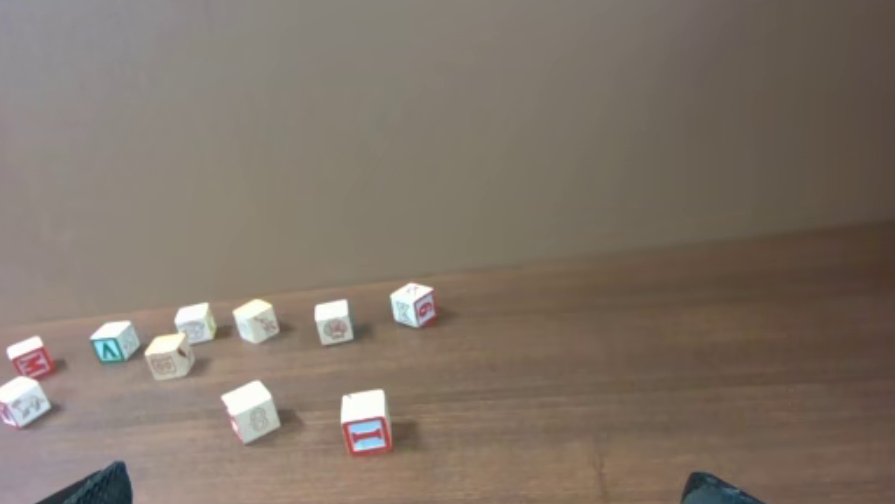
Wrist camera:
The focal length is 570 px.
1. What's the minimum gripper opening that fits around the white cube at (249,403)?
3.0 cm.
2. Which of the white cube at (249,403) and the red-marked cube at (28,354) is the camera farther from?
The red-marked cube.
